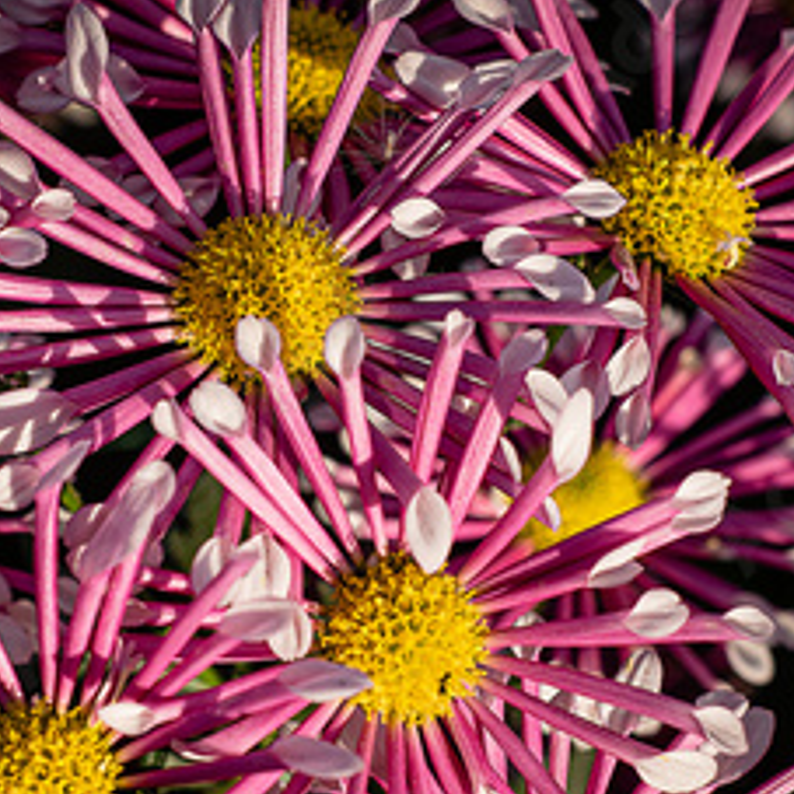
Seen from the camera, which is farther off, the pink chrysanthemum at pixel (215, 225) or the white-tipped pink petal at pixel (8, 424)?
The pink chrysanthemum

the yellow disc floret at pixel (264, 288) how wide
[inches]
0.7in

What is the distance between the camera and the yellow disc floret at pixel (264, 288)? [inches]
6.8in

